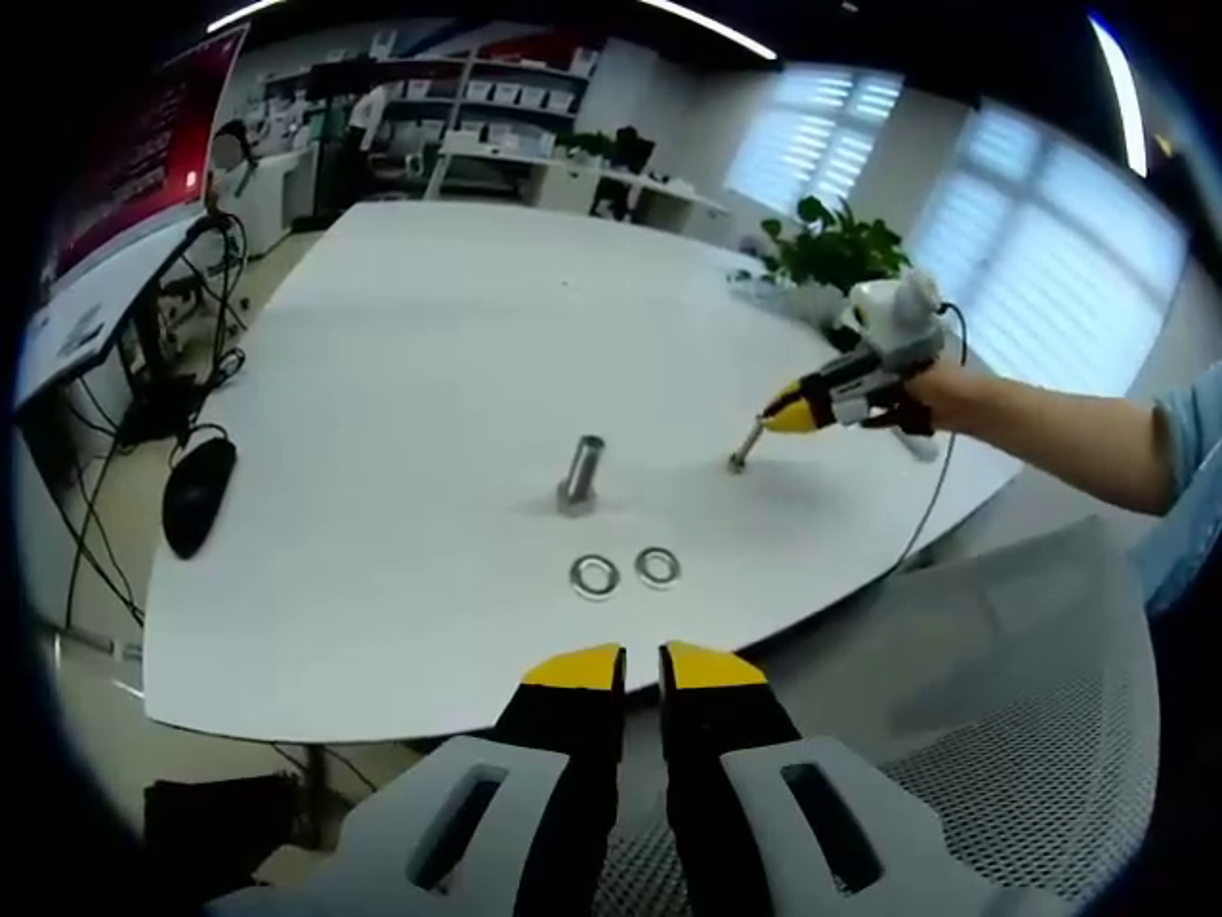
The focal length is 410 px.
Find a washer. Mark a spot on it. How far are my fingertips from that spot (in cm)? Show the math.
Where the fingertips would meet: pixel (626, 621), depth ≈ 12.4 cm
Washer: pixel (646, 554), depth ≈ 31.3 cm
Forward = object depth − fingertip depth = 31.3 − 12.4 = 18.9 cm
Right of the fingertips ≈ 1.2 cm
Down from the fingertips ≈ 2.0 cm
Straight-line distance = √(forward² + right² + down²) = √(18.9² + 1.2² + 2.0²) = 19.0 cm
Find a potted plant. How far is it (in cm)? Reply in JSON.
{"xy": [837, 249], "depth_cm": 78.9}
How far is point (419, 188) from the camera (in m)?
3.21
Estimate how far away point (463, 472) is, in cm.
30.9
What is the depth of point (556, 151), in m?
2.67
